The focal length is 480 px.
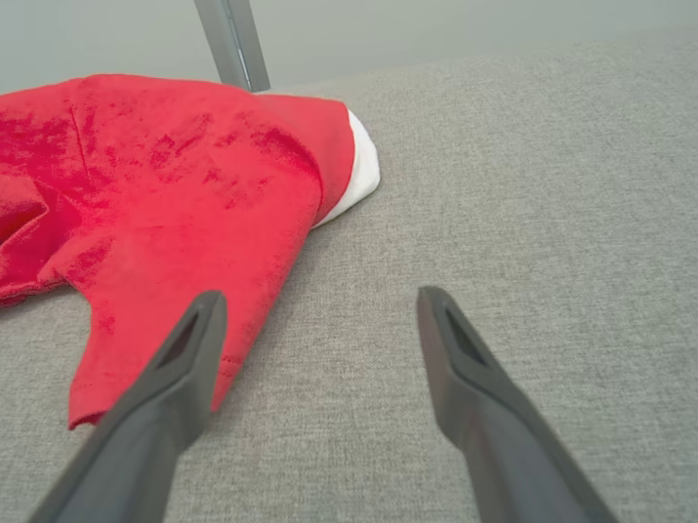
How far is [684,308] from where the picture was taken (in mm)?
180

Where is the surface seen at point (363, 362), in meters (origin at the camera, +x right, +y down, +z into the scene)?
(0.005, 0.037, 0.178)

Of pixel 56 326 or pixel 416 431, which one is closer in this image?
pixel 416 431

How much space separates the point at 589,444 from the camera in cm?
15.1

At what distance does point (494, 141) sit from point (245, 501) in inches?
8.64

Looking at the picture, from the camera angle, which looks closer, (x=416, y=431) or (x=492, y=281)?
(x=416, y=431)

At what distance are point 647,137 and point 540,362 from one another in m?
0.159

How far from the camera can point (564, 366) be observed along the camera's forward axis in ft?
0.554

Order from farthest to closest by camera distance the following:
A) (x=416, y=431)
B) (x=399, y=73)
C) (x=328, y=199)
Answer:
(x=399, y=73) → (x=328, y=199) → (x=416, y=431)

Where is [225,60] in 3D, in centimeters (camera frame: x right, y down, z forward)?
(-18.2, -29.7, 70.1)

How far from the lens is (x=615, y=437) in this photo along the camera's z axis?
0.497ft

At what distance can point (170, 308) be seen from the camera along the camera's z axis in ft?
0.619

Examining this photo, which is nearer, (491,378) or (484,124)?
(491,378)

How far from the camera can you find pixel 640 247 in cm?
20.3

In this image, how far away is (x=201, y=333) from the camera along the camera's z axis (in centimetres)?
8.9

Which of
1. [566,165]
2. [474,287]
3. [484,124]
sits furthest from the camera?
[484,124]

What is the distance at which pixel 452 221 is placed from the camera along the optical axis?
227 millimetres

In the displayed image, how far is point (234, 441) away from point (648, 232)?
0.184m

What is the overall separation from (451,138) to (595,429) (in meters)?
0.179

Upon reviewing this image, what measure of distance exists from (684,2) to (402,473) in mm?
782

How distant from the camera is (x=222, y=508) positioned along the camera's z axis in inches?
5.83

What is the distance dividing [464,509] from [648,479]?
0.053 m

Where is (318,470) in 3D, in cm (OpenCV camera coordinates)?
(-1.0, 6.7, 15.3)
